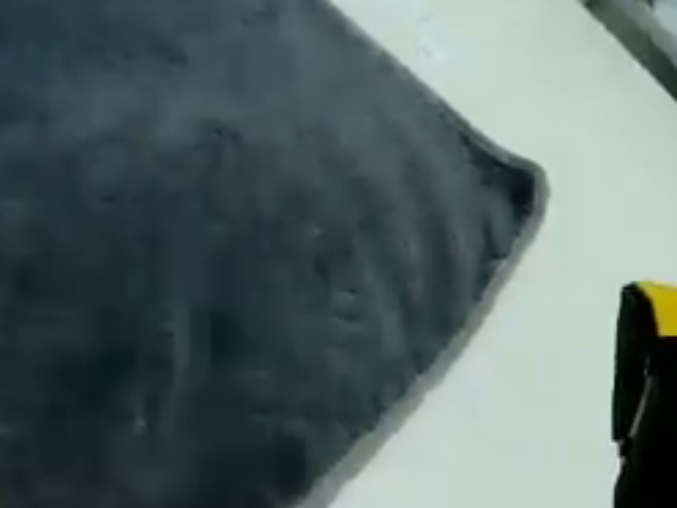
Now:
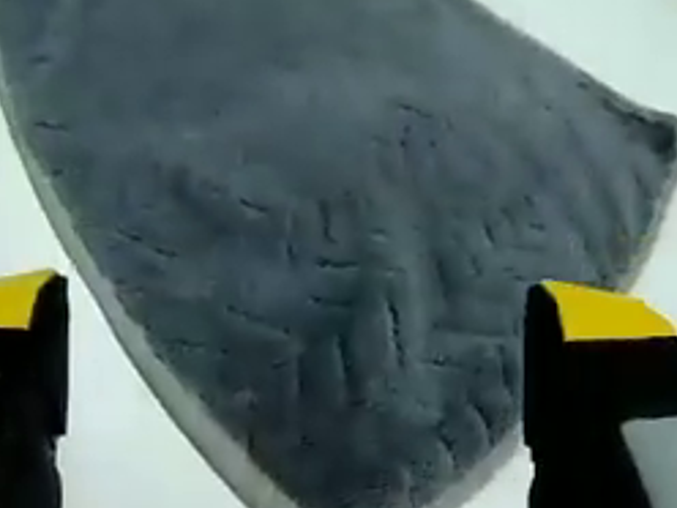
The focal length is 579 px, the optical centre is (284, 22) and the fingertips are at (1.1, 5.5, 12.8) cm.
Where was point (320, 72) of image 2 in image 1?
[133, 78]
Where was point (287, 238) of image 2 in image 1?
[49, 280]
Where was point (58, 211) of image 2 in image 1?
out of view
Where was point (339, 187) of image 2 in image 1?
[124, 222]
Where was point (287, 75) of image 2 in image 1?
[94, 79]
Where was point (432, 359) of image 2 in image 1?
[189, 432]
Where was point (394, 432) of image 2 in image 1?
out of view
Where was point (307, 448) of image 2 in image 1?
out of view
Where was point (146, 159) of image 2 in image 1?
out of view
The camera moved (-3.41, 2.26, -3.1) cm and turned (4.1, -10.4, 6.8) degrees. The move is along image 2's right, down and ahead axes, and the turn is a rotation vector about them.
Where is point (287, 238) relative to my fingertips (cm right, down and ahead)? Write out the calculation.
Same point in image 1: (49, 280)
Lens distortion: too large to triangulate
Estimated depth ≈ 18.5 cm
Right of the camera ≈ 0.1 cm
Down from the camera ≈ 7.3 cm
From the fingertips = (right, down, depth) - fingertips = (0.1, 7.3, 18.5) - (1.1, 5.5, 12.8) = (-1.0, 1.8, 5.7) cm
If I closed now, would that point be between the fingertips? no
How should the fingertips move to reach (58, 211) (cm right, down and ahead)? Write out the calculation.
Same point in image 1: out of view, so can't triangulate
Estimated depth ≈ 16.8 cm
Right of the camera ≈ -7.2 cm
Down from the camera ≈ 6.0 cm
From the fingertips = (right, down, depth) - fingertips = (-7.2, 6.0, 16.8) - (1.1, 5.5, 12.8) = (-8.3, 0.5, 4.0) cm
If I closed now, would that point be between the fingertips? no
